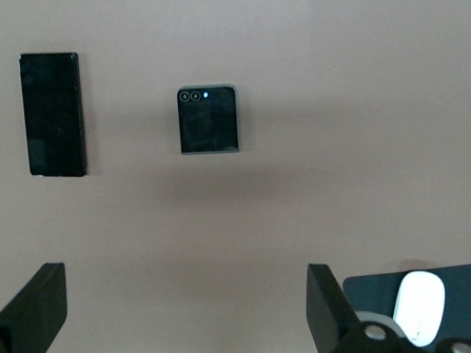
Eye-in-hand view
Suppose the photo fades out column by column, beginning on the left. Is the white mouse gone before the middle of the picture?
(1) yes
(2) no
-> 2
If you counted objects on each side of the photo's vertical midline, which side's count, right or left, would include the white mouse?
(1) left
(2) right
-> 2
